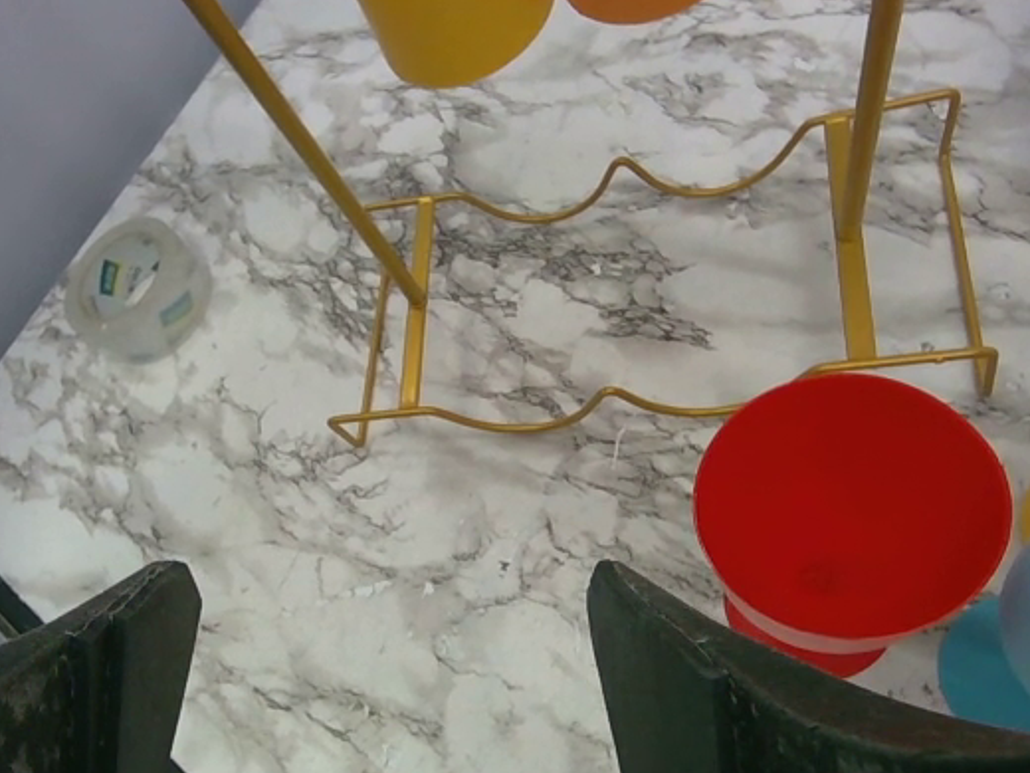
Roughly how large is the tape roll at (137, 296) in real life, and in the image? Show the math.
Physical span ≈ 10.8 cm
Opposite edges: (89, 342), (186, 245)
Apparent span = √((186 - 89)² + (342 - 245)²) = 137 px
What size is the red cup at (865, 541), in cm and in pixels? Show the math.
Physical span ≈ 8.2 cm
Opposite edges: (804, 379), (902, 637)
Apparent span = √((902 - 804)² + (637 - 379)²) = 276 px
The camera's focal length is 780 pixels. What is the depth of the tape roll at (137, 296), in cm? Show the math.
Distance = focal length × physical span / apparent span = 780 × 10.8 / 137 = 61.5 cm
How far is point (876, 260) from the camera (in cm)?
41.8
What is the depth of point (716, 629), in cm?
10.4
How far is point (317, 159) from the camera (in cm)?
35.7
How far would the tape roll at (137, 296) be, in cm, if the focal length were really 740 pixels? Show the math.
Distance = focal length × physical span / apparent span = 740 × 10.8 / 137 = 58.3 cm
